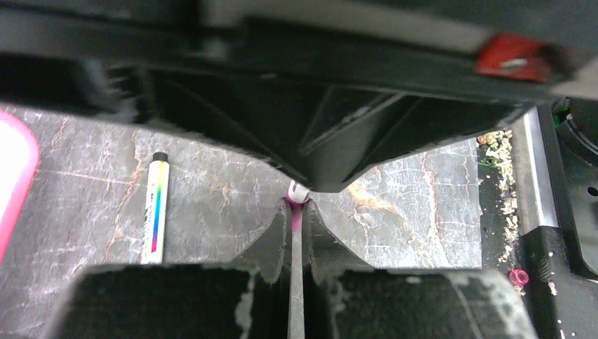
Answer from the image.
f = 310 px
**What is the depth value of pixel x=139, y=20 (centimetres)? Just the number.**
3.1

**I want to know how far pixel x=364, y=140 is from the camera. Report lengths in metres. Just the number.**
0.082

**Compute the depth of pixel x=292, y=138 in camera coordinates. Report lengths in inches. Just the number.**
3.0

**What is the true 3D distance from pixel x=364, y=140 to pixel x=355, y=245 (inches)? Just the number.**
4.1

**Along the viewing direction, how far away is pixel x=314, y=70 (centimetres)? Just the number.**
3.5

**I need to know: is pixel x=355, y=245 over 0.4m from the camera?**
no

